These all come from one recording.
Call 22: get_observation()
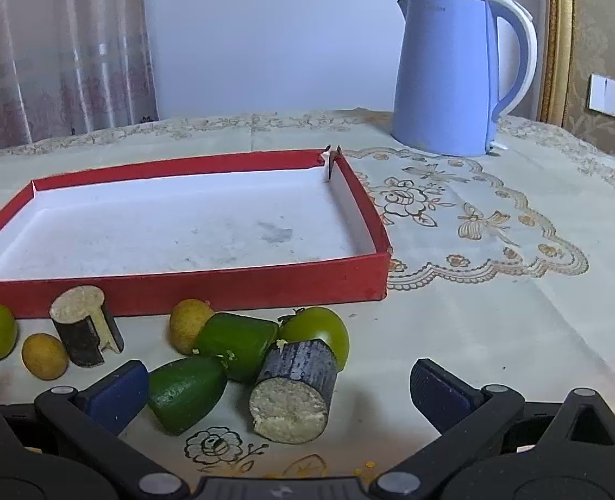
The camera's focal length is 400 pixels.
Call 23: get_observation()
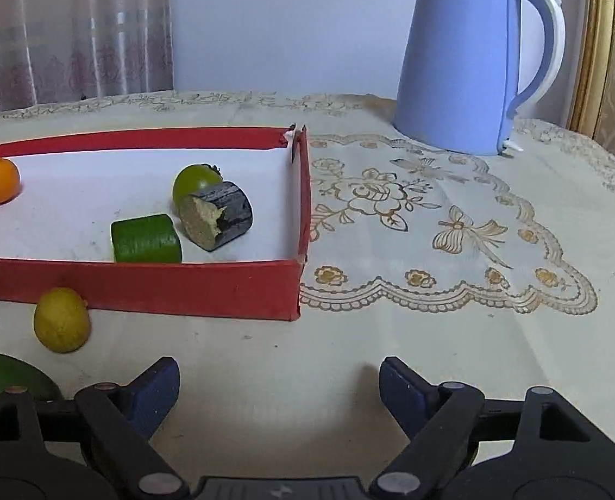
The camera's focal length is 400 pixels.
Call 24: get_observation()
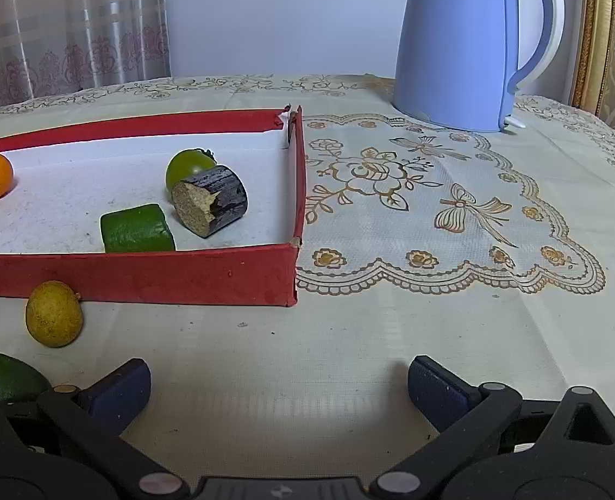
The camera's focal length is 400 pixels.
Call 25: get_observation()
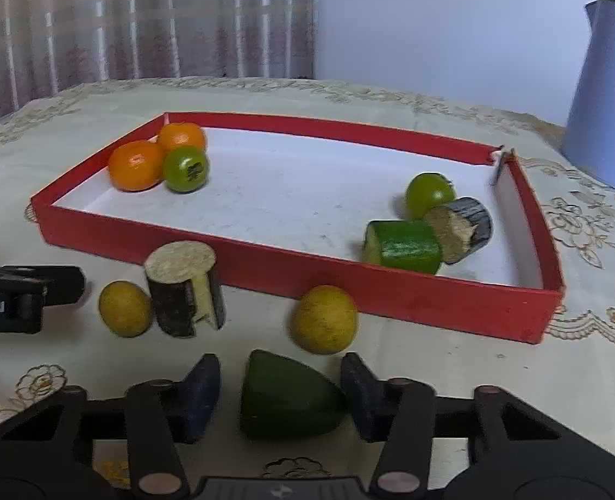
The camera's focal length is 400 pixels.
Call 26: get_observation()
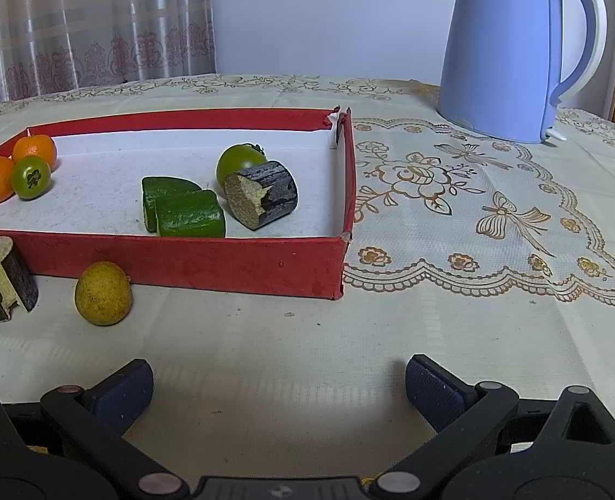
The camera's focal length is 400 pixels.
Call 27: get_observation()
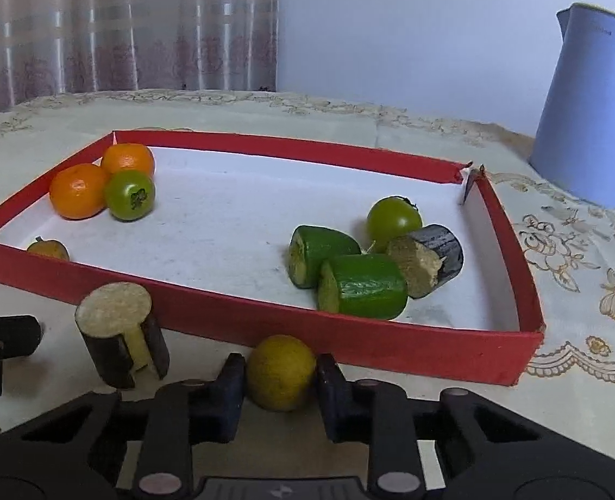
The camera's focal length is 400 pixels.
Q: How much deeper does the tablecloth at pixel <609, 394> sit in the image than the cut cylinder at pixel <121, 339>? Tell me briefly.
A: by 2.4 cm
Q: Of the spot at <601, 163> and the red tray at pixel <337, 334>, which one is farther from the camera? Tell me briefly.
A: Probably the spot at <601, 163>.
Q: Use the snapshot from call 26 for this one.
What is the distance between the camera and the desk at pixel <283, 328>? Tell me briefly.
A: 17.6 cm.
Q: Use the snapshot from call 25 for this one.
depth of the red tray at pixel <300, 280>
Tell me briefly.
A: It's 19.0 cm away.
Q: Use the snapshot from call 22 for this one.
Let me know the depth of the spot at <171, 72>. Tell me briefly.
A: It's about 123.5 cm away.
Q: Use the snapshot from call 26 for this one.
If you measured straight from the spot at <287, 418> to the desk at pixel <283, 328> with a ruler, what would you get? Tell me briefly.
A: Straight line: 4.6 cm.
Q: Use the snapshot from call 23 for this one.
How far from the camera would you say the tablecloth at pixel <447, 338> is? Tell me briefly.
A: 18.7 cm.
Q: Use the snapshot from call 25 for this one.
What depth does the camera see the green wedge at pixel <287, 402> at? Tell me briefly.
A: The depth is 12.8 cm.
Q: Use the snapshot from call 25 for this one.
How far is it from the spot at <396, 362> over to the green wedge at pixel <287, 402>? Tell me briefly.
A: Just about 6.5 cm.
